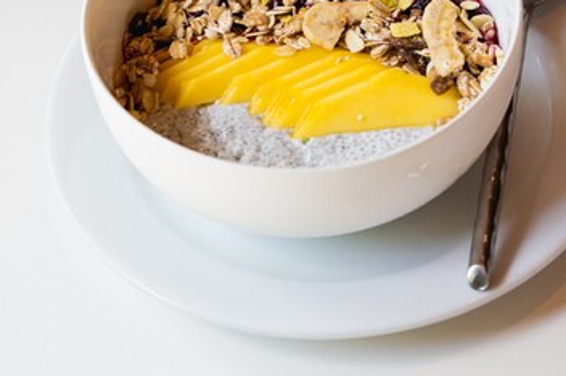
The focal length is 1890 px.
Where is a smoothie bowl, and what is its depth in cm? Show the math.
Location: (304, 45)
Opposite edges: (86, 61), (516, 29)
Span in pixels = sqrt((516 - 86)^2 + (61 - 29)^2) = 431 px
True span ≈ 14.6 cm
Depth = focal length * true span / span in pixels = 1890 * 14.6 / 431 = 64.0 cm
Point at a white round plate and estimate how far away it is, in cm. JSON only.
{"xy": [385, 253], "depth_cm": 60.9}
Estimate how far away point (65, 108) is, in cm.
67.0
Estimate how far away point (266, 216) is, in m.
0.59
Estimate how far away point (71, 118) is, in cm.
66.7
